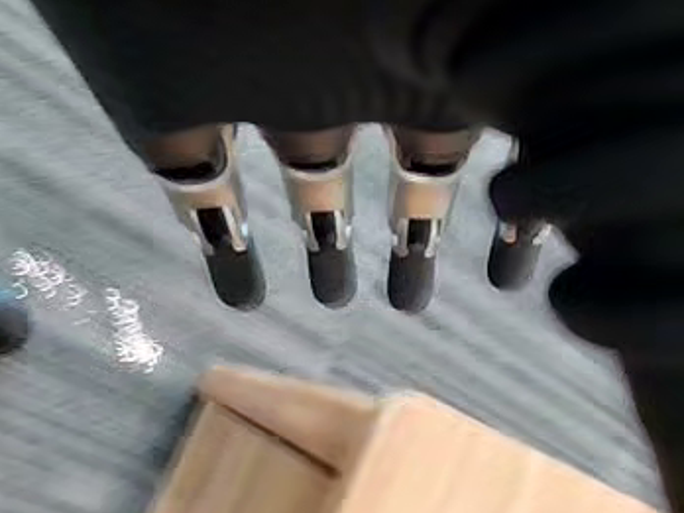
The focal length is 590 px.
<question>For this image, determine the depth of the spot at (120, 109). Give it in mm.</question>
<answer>94 mm</answer>
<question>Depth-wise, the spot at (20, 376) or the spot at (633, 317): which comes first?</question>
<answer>the spot at (633, 317)</answer>
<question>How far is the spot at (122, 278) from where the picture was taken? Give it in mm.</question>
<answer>612 mm</answer>
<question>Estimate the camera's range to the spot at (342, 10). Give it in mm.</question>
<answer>71 mm</answer>
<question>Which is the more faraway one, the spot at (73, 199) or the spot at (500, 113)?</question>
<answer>the spot at (73, 199)</answer>
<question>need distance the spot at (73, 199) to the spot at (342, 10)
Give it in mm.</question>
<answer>597 mm</answer>
